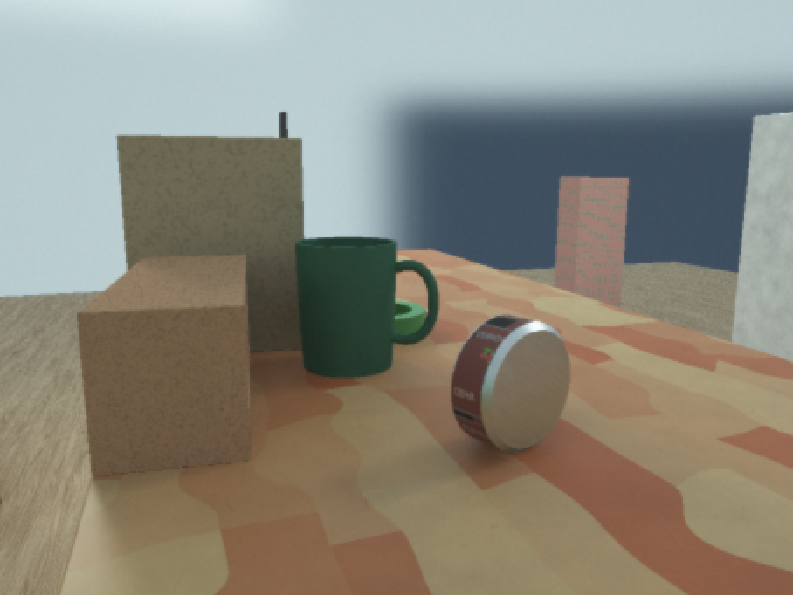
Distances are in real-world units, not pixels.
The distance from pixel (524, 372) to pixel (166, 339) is 21 cm.
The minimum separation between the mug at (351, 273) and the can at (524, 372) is 14 cm.
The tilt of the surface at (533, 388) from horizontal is 90°.
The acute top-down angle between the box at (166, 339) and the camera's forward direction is 13°.
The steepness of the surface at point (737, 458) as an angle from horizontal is 0°.
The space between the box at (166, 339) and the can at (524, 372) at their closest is 12 cm.
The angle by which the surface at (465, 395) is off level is 89°.
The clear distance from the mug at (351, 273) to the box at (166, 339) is 4 cm.
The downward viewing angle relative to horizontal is 11°.
